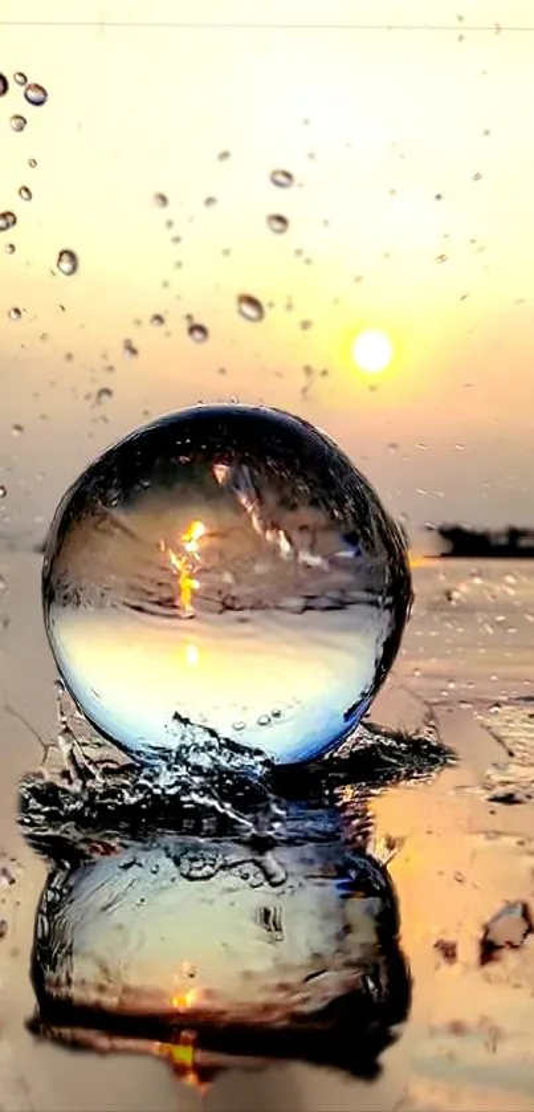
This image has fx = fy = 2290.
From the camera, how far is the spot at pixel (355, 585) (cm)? 50.4
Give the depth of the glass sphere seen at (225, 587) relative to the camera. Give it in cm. 49.5
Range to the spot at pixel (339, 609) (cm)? 50.1
